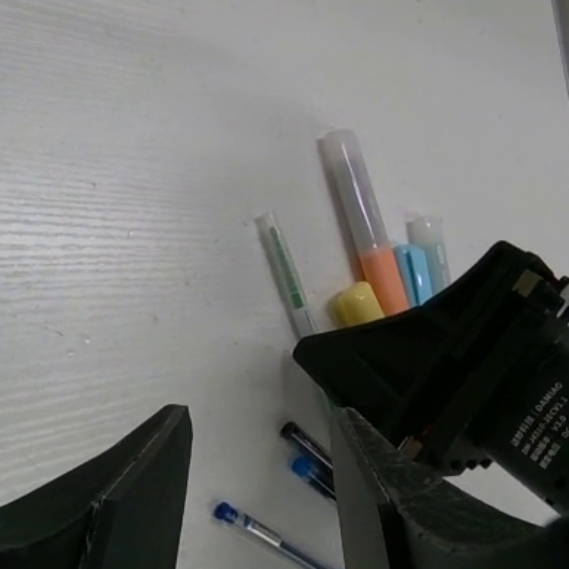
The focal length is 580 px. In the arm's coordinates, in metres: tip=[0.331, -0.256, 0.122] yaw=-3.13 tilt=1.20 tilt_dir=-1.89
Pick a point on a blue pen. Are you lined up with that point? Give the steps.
Blue pen: at (226, 512)
Going straight down, the gripper lands at: (90, 436)
Offset right in the image ≈ 0.065 m
Offset up in the image ≈ -0.033 m
Image right, in the arm's axes = (cos(yaw), sin(yaw)) = (cos(-3.13), sin(-3.13)) = (-1.000, -0.012)
Image up, in the arm's axes = (-sin(yaw), cos(yaw)) = (0.012, -1.000)
Move = offset right × image right + offset up × image up = 0.065 × (-1.000, -0.012) + (-0.033) × (0.012, -1.000) = (-0.065, 0.032) m
New position = tip + move = (0.331, -0.256) + (-0.065, 0.032) = (0.266, -0.224) m
Length of the move = √((-0.065)² + 0.032²) = 0.072 m
Lined up (within 0.02 m)? 0.072 ≥ 0.02, so no
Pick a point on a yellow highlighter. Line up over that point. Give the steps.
Yellow highlighter: at (357, 305)
Going straight down, the gripper lands at: (90, 436)
Offset right in the image ≈ 0.141 m
Offset up in the image ≈ 0.076 m
Image right, in the arm's axes = (cos(yaw), sin(yaw)) = (cos(-3.13), sin(-3.13)) = (-1.000, -0.012)
Image up, in the arm's axes = (-sin(yaw), cos(yaw)) = (0.012, -1.000)
Move = offset right × image right + offset up × image up = 0.141 × (-1.000, -0.012) + 0.076 × (0.012, -1.000) = (-0.140, -0.078) m
New position = tip + move = (0.331, -0.256) + (-0.140, -0.078) = (0.191, -0.334) m
Length of the move = √((-0.140)² + (-0.078)²) = 0.160 m
Already lined up (within 0.02 m)? 0.160 ≥ 0.02, so no
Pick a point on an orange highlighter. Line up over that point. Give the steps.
Orange highlighter: at (341, 148)
Going straight down, the gripper lands at: (90, 436)
Offset right in the image ≈ 0.135 m
Offset up in the image ≈ 0.172 m
Image right, in the arm's axes = (cos(yaw), sin(yaw)) = (cos(-3.13), sin(-3.13)) = (-1.000, -0.012)
Image up, in the arm's axes = (-sin(yaw), cos(yaw)) = (0.012, -1.000)
Move = offset right × image right + offset up × image up = 0.135 × (-1.000, -0.012) + 0.172 × (0.012, -1.000) = (-0.133, -0.174) m
New position = tip + move = (0.331, -0.256) + (-0.133, -0.174) = (0.198, -0.430) m
Length of the move = √((-0.133)² + (-0.174)²) = 0.219 m
Already lined up (within 0.02 m)? 0.219 ≥ 0.02, so no
